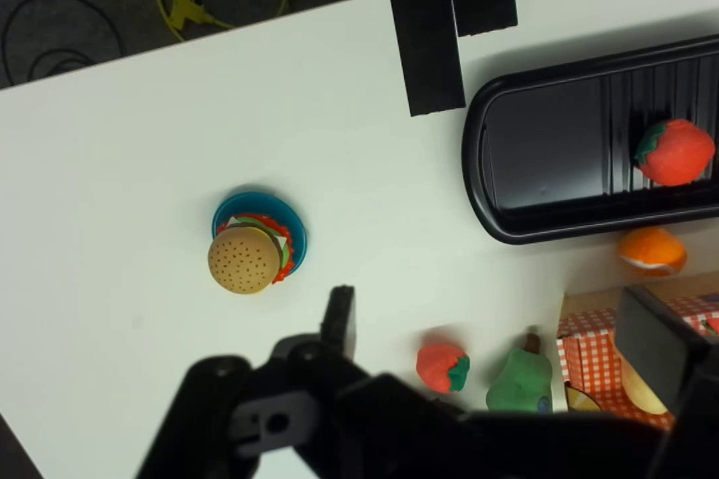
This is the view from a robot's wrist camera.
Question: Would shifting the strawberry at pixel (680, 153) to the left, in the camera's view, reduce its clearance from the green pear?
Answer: yes

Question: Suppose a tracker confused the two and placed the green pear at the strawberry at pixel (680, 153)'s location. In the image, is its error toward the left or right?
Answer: right

